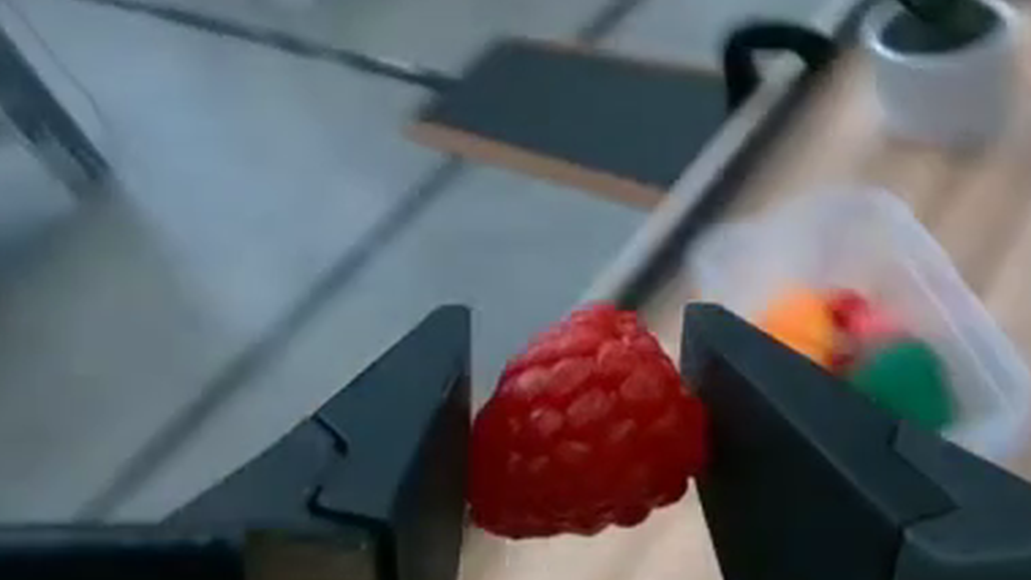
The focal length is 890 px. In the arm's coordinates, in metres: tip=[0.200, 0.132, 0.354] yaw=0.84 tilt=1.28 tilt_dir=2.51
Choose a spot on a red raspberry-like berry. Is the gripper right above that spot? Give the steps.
Red raspberry-like berry: at (583, 423)
Going straight down, the gripper lands at: (592, 352)
Gap right in the picture ≈ 0.000 m
Gap up in the picture ≈ -0.017 m
Picture right, in the arm's axes = (cos(yaw), sin(yaw)) = (cos(0.84), sin(0.84)) = (0.667, 0.745)
Picture up, in the arm's axes = (-sin(yaw), cos(yaw)) = (-0.745, 0.667)
Move = gap right · picture right + gap up · picture up = 0.000 · (0.667, 0.745) + (-0.017) · (-0.745, 0.667) = (0.013, -0.011) m
Target = tip + move = (0.200, 0.132) + (0.013, -0.011) = (0.213, 0.121) m
Distance to move = √(0.013² + (-0.011)²) = 0.017 m
Lined up (within 0.02 m)? 0.017 < 0.02, so yes
